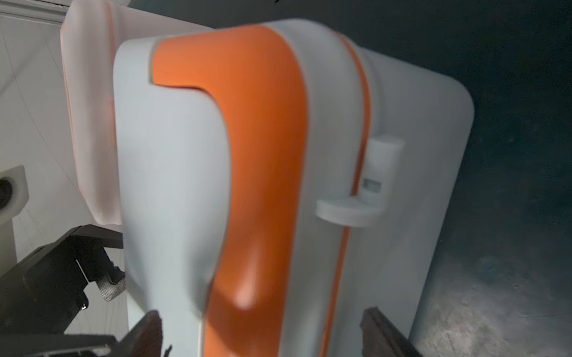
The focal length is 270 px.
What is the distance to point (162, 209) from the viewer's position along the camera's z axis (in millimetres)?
112

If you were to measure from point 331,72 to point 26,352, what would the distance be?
17.9 centimetres

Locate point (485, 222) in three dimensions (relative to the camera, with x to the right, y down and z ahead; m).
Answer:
(0.115, 0.024, 0.174)

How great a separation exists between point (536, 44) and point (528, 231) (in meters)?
0.090

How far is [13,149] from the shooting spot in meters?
0.545

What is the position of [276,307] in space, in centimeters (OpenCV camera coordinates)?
(-0.4, 4.0, 9.1)

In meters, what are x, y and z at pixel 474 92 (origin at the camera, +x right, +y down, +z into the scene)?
(0.107, -0.047, 0.169)

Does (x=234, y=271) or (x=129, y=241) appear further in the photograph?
(x=129, y=241)

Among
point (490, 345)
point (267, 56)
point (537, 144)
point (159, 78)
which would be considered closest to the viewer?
point (267, 56)

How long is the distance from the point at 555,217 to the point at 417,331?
0.356ft

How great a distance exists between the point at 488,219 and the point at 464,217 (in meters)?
0.012

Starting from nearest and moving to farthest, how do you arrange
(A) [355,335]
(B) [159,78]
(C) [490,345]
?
1. (B) [159,78]
2. (A) [355,335]
3. (C) [490,345]

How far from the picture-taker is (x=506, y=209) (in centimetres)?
16.6

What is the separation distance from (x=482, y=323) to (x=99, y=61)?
1.128 feet

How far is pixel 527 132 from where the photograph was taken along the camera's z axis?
156 mm

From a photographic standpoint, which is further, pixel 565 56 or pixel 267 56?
pixel 565 56

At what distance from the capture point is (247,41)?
0.264 ft

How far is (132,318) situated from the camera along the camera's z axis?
0.521 ft

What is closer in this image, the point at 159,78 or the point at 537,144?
the point at 159,78

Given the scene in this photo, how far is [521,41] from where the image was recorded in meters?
0.154

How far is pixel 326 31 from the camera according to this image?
0.087m

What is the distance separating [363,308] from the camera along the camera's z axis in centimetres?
12.8

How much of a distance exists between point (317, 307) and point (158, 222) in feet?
0.246
